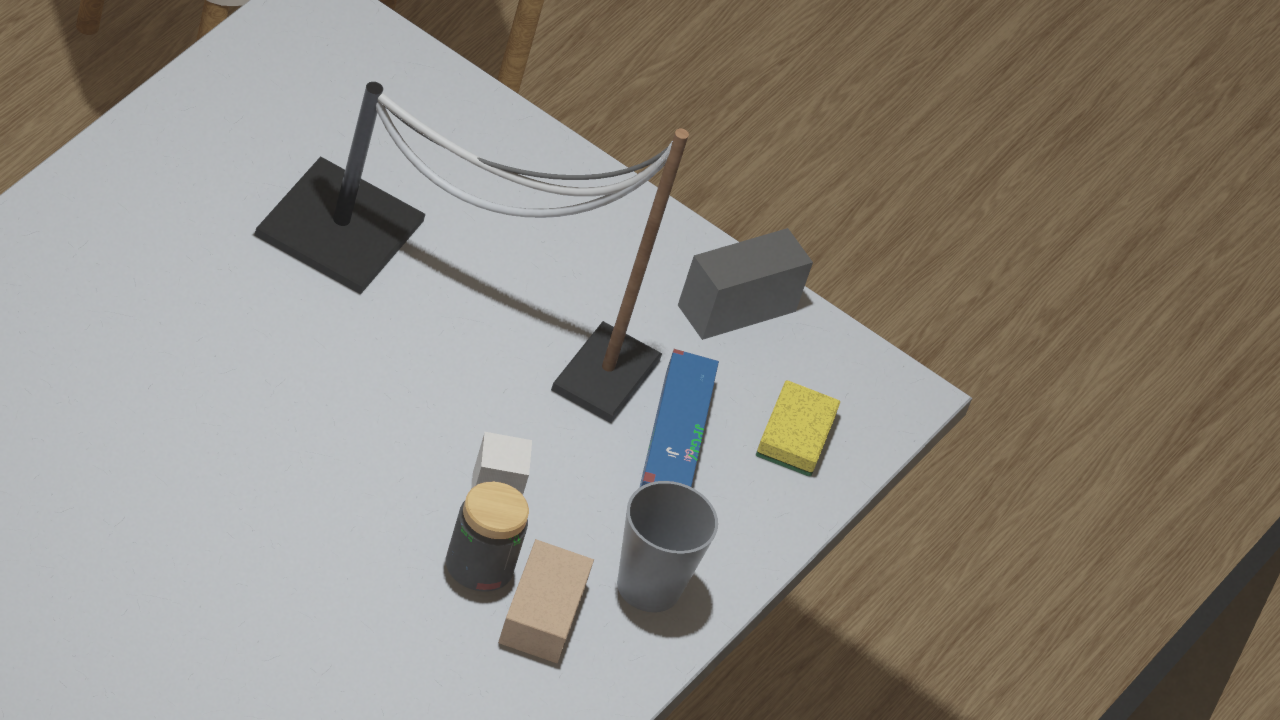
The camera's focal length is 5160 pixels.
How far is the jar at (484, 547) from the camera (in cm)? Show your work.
Real size ~ 10.6 cm
Edge pixels: (472, 588), (504, 484)
Size in pixels = sqrt((504 - 472)**2 + (588 - 484)**2) = 109 px
Distance = focal length * real size / size in pixels = 5160 * 10.6 / 109 = 501.8 cm
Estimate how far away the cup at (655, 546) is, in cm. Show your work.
Real size ~ 12.4 cm
Edge pixels: (625, 599), (689, 487)
Size in pixels = sqrt((689 - 625)**2 + (599 - 487)**2) = 129 px
Distance = focal length * real size / size in pixels = 5160 * 12.4 / 129 = 496.0 cm
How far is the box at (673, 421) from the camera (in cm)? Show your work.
Real size ~ 4.8 cm
Edge pixels: (655, 417), (703, 428)
Size in pixels = sqrt((703 - 655)**2 + (428 - 417)**2) = 49 px
Distance = focal length * real size / size in pixels = 5160 * 4.8 / 49 = 505.5 cm
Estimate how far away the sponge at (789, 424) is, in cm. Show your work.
Real size ~ 5.9 cm
Edge pixels: (770, 417), (825, 439)
Size in pixels = sqrt((825 - 770)**2 + (439 - 417)**2) = 59 px
Distance = focal length * real size / size in pixels = 5160 * 5.9 / 59 = 516.0 cm
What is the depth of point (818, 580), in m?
5.947
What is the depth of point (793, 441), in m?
5.108
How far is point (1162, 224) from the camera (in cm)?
646.2
